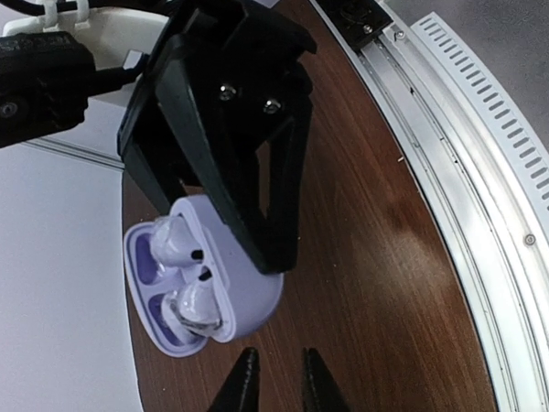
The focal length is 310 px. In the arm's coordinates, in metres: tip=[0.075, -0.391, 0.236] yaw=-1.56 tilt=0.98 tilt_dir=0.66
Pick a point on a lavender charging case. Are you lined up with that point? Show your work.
Lavender charging case: pixel (247, 295)
Going straight down, the gripper lands at: (436, 311)
Offset right in the image ≈ 0.000 m
Offset up in the image ≈ 0.022 m
Image right, in the arm's axes = (cos(yaw), sin(yaw)) = (cos(-1.56), sin(-1.56)) = (0.011, -1.000)
Image up, in the arm's axes = (-sin(yaw), cos(yaw)) = (1.000, 0.011)
Move = offset right * image right + offset up * image up = 0.000 * (0.011, -1.000) + 0.022 * (1.000, 0.011) = (0.022, 0.000) m
Target = tip + move = (0.075, -0.391) + (0.022, 0.000) = (0.097, -0.391) m
Distance to move = sqrt(0.022^2 + 0.000^2) = 0.022 m
Lined up (within 0.02 m)? 0.022 >= 0.02, so no
